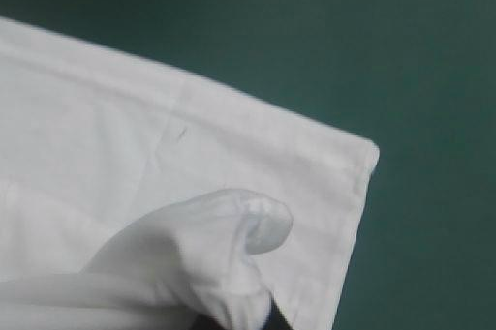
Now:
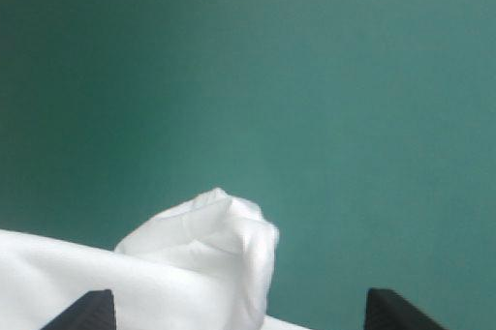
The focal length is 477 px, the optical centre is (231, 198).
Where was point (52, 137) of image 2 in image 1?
out of view
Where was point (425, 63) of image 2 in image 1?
out of view
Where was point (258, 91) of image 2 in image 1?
out of view
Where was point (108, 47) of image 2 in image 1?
out of view
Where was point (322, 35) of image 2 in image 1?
out of view
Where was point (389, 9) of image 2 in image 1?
out of view
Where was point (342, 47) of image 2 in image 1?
out of view
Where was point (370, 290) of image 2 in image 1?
on the gripper
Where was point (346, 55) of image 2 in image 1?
out of view
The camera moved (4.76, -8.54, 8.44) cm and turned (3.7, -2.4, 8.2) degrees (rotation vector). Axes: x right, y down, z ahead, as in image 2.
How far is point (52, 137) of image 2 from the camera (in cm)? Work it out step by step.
In image 1: out of view, so can't triangulate
Depth: about 23.0 cm
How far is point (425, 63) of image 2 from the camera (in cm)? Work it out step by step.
In image 1: out of view, so can't triangulate
Depth: about 23.4 cm
